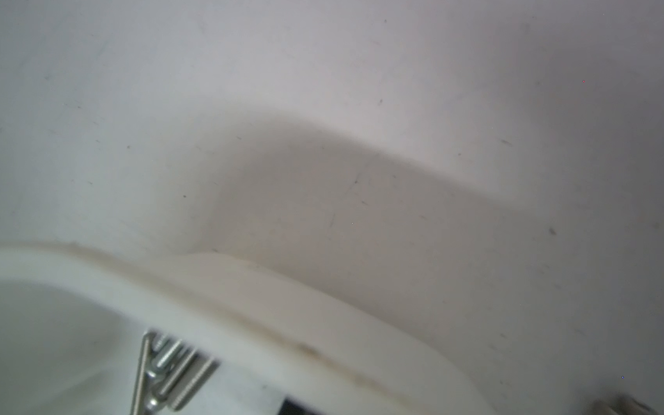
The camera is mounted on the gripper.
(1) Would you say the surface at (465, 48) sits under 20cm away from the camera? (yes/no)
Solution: yes
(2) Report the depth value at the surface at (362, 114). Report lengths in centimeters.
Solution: Close to 10.1cm.
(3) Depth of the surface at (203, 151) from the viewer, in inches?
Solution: Depth: 4.3in.
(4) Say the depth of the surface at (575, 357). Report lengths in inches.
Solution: That's 3.5in.
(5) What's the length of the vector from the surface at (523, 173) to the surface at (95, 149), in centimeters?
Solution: Around 17.4cm, point to point.
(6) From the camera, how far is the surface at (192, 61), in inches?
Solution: About 4.4in.
